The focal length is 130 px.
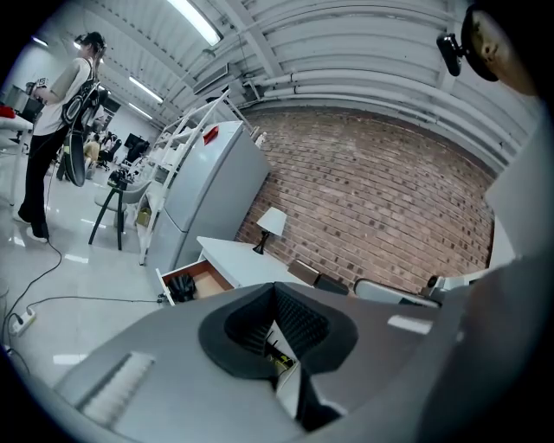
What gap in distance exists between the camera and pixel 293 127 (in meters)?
1.39

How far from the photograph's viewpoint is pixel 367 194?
2.933 ft

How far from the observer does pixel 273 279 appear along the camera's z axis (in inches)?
25.70

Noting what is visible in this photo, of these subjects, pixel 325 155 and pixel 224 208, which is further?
pixel 325 155

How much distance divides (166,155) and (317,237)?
209.6 centimetres

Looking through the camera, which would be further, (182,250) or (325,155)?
(325,155)

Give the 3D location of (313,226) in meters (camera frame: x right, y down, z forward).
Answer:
(0.302, 0.054, 1.010)

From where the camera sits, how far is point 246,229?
126.8 cm

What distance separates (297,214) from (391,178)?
857mm

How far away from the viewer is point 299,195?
1131 mm

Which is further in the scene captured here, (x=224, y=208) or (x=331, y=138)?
(x=331, y=138)

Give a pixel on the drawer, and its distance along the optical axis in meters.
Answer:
[201,279], 0.676 meters

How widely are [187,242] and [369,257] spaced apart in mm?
1277

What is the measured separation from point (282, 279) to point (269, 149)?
1.39m

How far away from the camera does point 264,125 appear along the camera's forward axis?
163.1cm

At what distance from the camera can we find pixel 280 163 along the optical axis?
131.5 cm

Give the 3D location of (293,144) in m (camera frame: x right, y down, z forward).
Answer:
(0.199, -0.818, 1.309)

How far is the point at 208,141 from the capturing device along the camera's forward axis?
2.775ft
